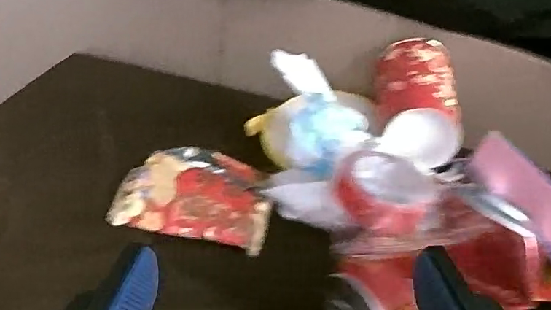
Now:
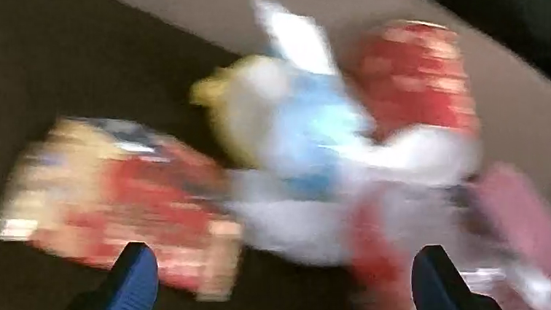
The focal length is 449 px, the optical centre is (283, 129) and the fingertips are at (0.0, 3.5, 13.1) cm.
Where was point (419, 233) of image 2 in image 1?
[400, 191]
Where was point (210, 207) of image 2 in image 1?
[250, 194]
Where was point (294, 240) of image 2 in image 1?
[307, 208]
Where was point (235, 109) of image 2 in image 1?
[272, 130]
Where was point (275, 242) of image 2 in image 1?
[293, 212]
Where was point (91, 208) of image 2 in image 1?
[169, 200]
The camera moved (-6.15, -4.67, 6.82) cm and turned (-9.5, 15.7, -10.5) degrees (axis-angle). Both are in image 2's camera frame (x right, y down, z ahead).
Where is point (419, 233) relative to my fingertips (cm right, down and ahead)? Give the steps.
Same point in image 1: (400, 191)
Lens distortion: small
Corrected for the turn = (400, 191) rotated by (9.5, -15.7, 10.5) degrees = (268, 124)
Disparity in x = 268 - 419 = -151 px
Pixels from centre = 268 - 283 = -15 px
Depth = (focal length * move right - pixels from centre * move ahead) / disparity = (449 * (-6.15) - (-15) * 6.82) / (-151) = (-2761.35 - (-102.3)) / (-151) = -2659.05 / (-151) = 17.6 cm
Right of the camera ≈ 5.6 cm
Down from the camera ≈ 4.3 cm
From the fingertips = (right, down, depth) - fingertips = (5.6, 4.3, 17.6) - (0.0, 3.5, 13.1) = (5.6, 0.8, 4.5) cm
Would the fingertips close on that exact spot? no
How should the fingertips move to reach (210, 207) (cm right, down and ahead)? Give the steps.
Same point in image 1: (250, 194)
Lens distortion: small
Corrected for the turn = (250, 194) rotated by (9.5, -15.7, 10.5) degrees = (117, 102)
Disparity in y = 102 - 207 = -105 px
Pixels from centre = 102 - 129 = -27 px
Depth = (focal length * move down - pixels from centre * move ahead) / disparity = (449 * (-4.67) - (-27) * 6.82) / (-105) = (-2096.83 - (-184.14)) / (-105) = -1912.69 / (-105) = 18.2 cm
Right of the camera = (x - centre x) * depth / focal length = (210 - 283) * 18.2 / 449 = -3.0 cm
Down from the camera = (y - centre y) * depth / focal length = (207 - 129) * 18.2 / 449 = 3.2 cm
From the fingertips = (right, down, depth) - fingertips = (-3.0, 3.2, 18.2) - (0.0, 3.5, 13.1) = (-3.0, -0.3, 5.1) cm
Would the fingertips close on that exact spot? no
